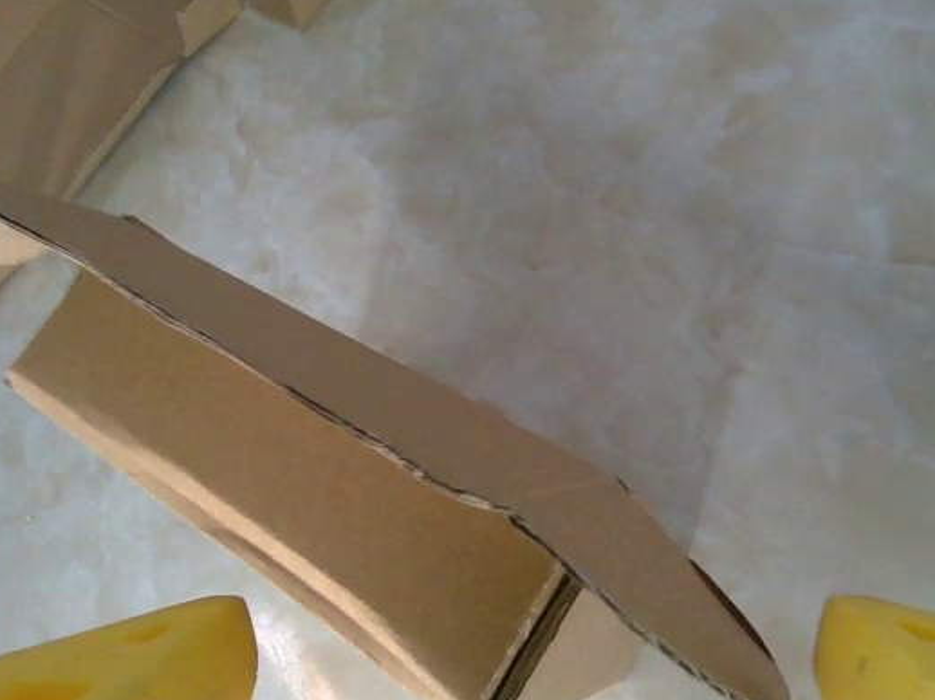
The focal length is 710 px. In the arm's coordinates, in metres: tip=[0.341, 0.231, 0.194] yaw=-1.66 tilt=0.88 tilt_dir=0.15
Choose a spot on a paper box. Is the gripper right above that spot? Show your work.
Paper box: at (493, 569)
Spot straight below the gripper: (671, 648)
Gap right in the picture ≈ -0.016 m
Gap up in the picture ≈ 0.013 m
Picture right, in the arm's axes = (cos(yaw), sin(yaw)) = (cos(-1.66), sin(-1.66)) = (-0.089, -0.996)
Picture up, in the arm's axes = (-sin(yaw), cos(yaw)) = (0.996, -0.089)
Move = gap right · picture right + gap up · picture up = -0.016 · (-0.089, -0.996) + 0.013 · (0.996, -0.089) = (0.014, 0.015) m
Goal = tip + move = (0.341, 0.231) + (0.014, 0.015) = (0.355, 0.246) m
Length of the move = √(0.014² + 0.015²) = 0.021 m
Lined up (within 0.02 m)? 0.021 ≥ 0.02, so no
